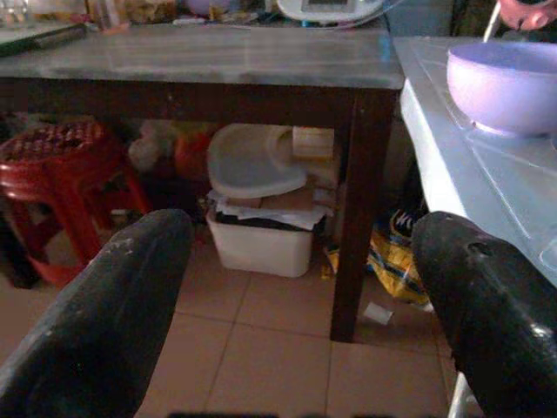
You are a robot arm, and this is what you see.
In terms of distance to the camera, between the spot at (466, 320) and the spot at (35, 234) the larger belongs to the spot at (35, 234).
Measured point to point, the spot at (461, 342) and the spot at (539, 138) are 321mm apart.
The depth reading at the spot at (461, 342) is 76mm.
